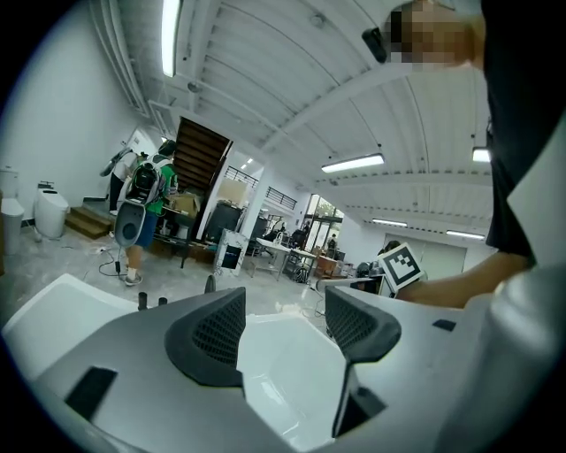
> Camera distance of the spot at x=338, y=119?
5.1 feet.
> How much farther into the scene does the spot at x=224, y=185 lie than the spot at x=180, y=207?
6.6 feet.
> Give me the range from the camera to the spot at x=283, y=134.
6.5 feet.
> Between the spot at x=283, y=134 and the spot at x=224, y=185, how far is it?
9.5 feet.
> how far is it the spot at x=338, y=119 to the spot at x=282, y=316
8.0 feet.
> Determine whether the spot at x=192, y=126 or the spot at x=282, y=316 is closer to the camera.
The spot at x=282, y=316.
